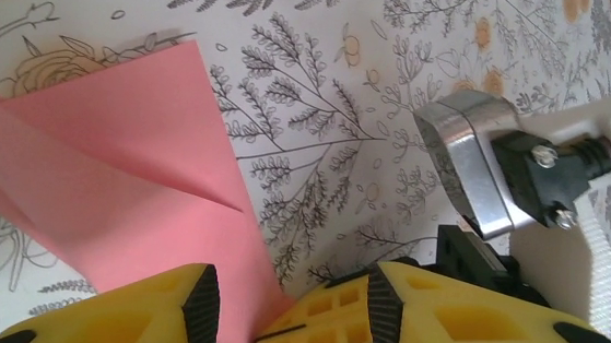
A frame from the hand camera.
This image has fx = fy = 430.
1. Find: distance between gripper tips and the pink paper @ (110, 163).
6 centimetres away.
